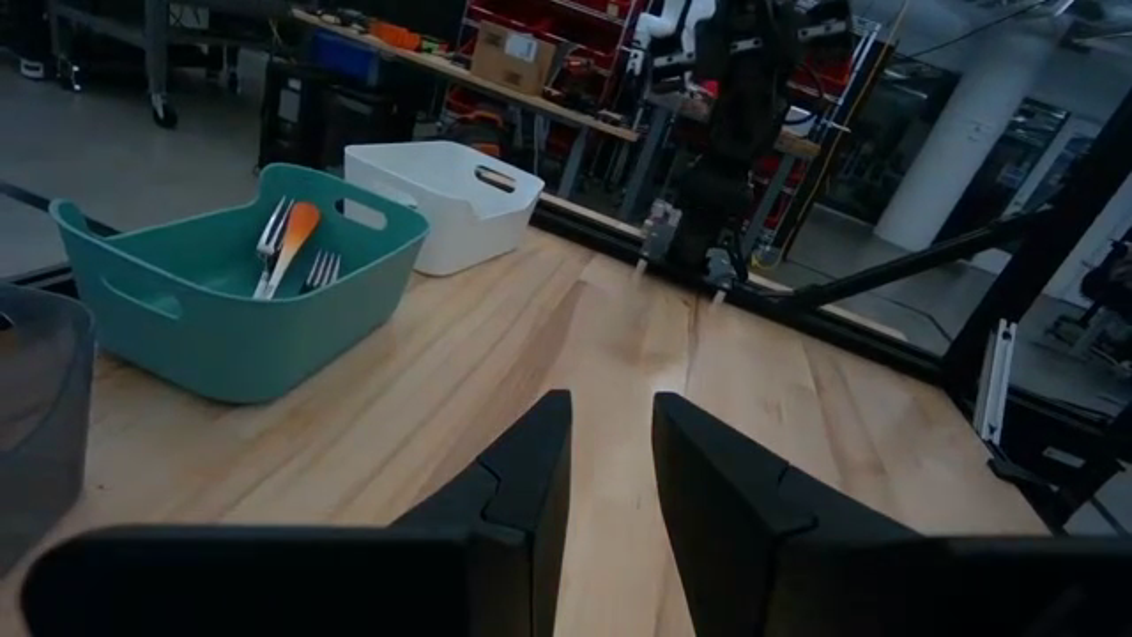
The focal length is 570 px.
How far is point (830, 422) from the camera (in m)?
0.549
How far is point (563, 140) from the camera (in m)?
3.444
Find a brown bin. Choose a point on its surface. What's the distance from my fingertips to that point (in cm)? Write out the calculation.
Where the fingertips would meet: pixel (623, 424), depth ≈ 11.0 cm
Brown bin: pixel (27, 441), depth ≈ 20.7 cm
Ahead = object depth - fingertip depth = 20.7 - 11.0 = 9.7 cm
Right of the fingertips ≈ -20.8 cm
Down from the fingertips ≈ 2.4 cm
Straight-line distance = √(ahead² + right² + down²) = √(9.7² + (-20.8)² + 2.4²) = 23.1 cm
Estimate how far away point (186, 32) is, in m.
3.226
